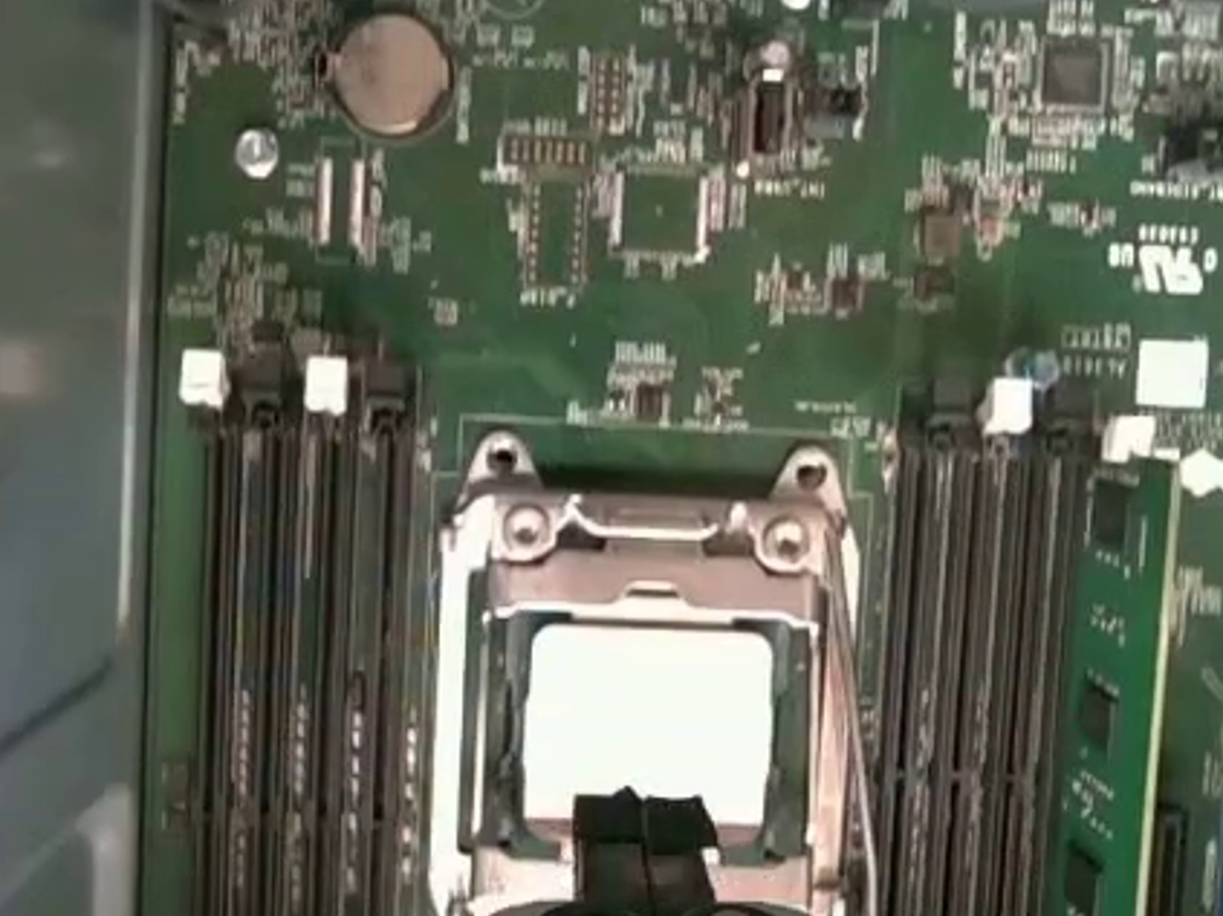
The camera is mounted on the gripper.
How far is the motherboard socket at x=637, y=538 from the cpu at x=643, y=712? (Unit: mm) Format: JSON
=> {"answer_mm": 31}
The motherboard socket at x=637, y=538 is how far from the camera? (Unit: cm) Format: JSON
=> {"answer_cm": 20.5}
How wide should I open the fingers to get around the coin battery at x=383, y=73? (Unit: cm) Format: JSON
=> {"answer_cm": 2.2}
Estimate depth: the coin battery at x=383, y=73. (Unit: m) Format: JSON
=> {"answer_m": 0.200}
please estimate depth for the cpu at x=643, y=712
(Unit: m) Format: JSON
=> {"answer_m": 0.204}
